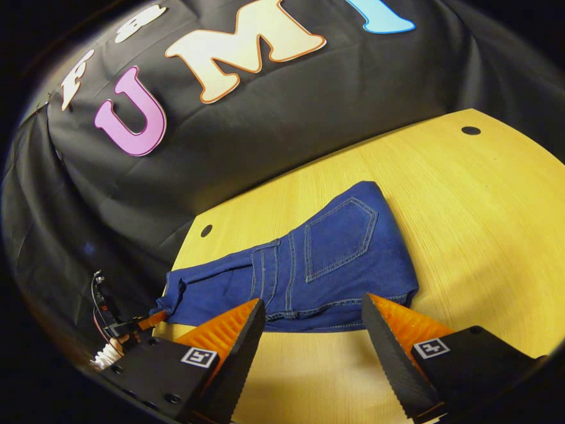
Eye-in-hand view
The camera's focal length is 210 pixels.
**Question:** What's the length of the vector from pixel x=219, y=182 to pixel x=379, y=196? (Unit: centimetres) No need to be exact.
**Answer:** Somewhere around 50 centimetres.

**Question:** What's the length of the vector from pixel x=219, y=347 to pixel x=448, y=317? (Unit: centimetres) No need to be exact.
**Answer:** Somewhere around 23 centimetres.

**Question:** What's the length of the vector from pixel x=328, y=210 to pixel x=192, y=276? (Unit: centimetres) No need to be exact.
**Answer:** Somewhere around 37 centimetres.

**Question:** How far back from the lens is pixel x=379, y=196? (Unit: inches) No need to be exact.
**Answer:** It's 11 inches away.

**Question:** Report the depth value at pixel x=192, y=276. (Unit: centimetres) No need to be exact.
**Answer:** Somewhere near 45 centimetres.

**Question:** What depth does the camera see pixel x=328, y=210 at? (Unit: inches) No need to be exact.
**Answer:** I'd estimate 13 inches.

